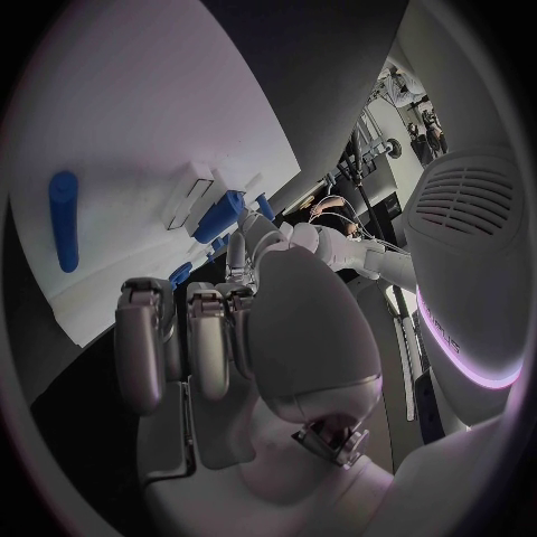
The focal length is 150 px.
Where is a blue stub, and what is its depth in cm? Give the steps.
Location: (229, 206)
Opposite edges: (210, 208), (229, 226)
Size in the image = sqrt((229 - 210)**2 + (226 - 208)**2) = 26 px
Actual size ~ 2.3 cm
Depth = focal length * actual size / size in the image = 150 * 2.3 / 26 = 13.3 cm
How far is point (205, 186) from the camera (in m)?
0.109
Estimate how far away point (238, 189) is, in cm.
14.4
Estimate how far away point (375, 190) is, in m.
1.115
